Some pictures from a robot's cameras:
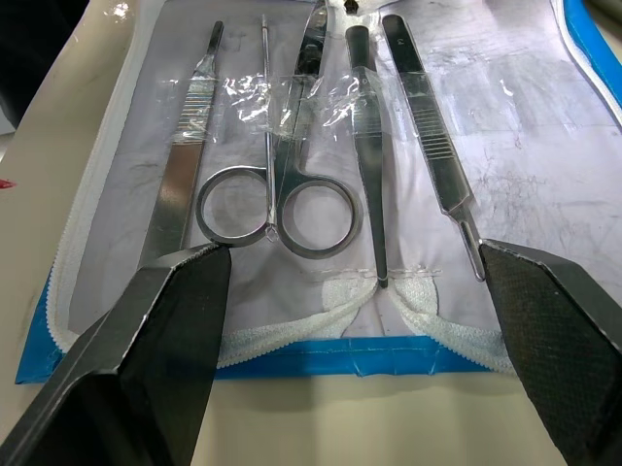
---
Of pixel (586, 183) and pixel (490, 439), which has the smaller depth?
pixel (490, 439)

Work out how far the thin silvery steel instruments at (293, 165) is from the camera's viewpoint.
around 4.9 inches

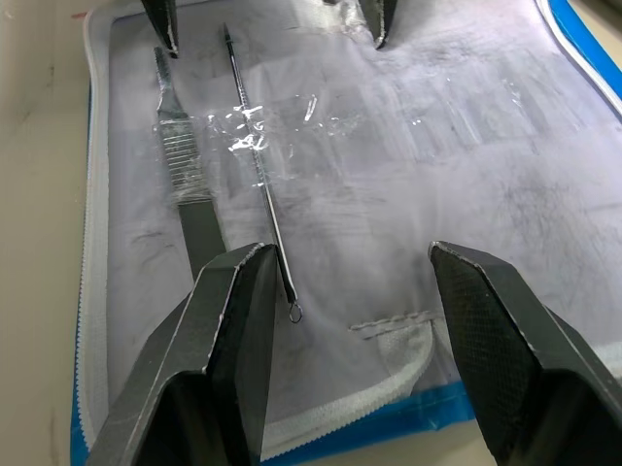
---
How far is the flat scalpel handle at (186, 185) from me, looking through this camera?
around 4.7 inches

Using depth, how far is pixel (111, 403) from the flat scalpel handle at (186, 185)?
around 2.5 inches

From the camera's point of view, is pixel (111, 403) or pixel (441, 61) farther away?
pixel (441, 61)

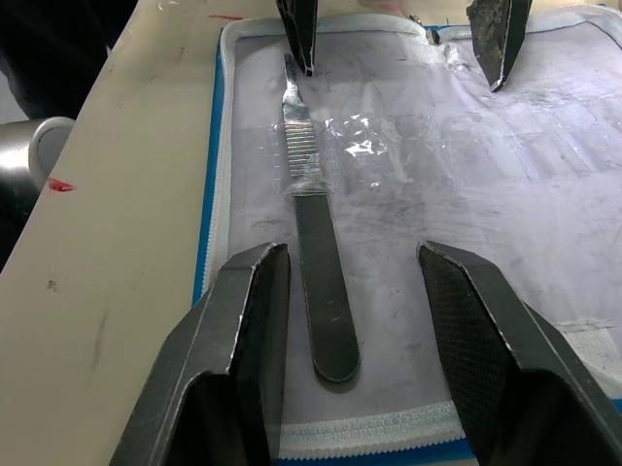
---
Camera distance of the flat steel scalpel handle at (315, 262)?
around 4.0 inches

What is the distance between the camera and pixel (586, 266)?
around 4.1 inches

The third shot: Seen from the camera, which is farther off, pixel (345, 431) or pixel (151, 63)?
pixel (151, 63)

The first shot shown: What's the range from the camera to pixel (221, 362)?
around 3.6 inches

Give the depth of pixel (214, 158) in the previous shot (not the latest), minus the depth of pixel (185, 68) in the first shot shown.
-1.2 inches

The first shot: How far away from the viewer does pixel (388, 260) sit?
around 4.2 inches

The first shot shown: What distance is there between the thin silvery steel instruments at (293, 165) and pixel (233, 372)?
around 2.6 inches

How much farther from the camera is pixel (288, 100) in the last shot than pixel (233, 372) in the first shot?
2.0 inches

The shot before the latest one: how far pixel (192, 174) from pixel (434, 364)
around 3.5 inches

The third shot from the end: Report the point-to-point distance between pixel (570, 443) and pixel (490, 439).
around 0.8 inches

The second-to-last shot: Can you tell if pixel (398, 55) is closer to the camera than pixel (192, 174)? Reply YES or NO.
NO

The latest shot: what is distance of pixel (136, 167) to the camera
around 5.1 inches

